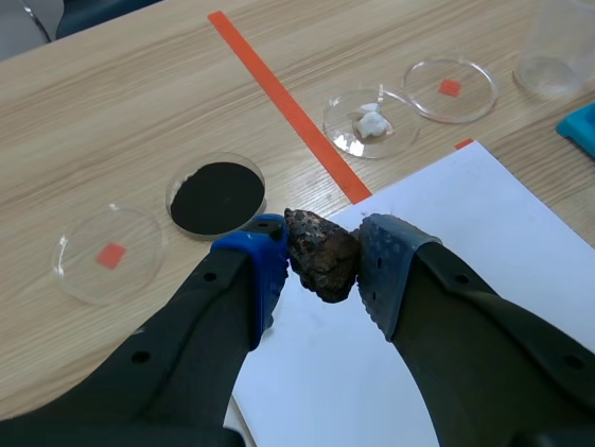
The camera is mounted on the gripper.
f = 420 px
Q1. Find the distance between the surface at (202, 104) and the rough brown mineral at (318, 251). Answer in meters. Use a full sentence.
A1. Going straight from the surface at (202, 104) to the rough brown mineral at (318, 251) covers 0.334 m.

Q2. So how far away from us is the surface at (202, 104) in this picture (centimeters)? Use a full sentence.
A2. The distance from the camera to the surface at (202, 104) is 43.5 cm.

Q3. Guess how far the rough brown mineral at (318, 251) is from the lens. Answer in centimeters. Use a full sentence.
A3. Relative to the camera, the rough brown mineral at (318, 251) sits at a depth of 14.8 cm.

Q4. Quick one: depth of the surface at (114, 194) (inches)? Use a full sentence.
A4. Measured from the camera, the surface at (114, 194) is 14.9 in away.

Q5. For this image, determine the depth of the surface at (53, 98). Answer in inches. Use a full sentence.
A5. The camera sees the surface at (53, 98) at a depth of 17.7 in.

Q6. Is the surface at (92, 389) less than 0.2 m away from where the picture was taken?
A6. yes

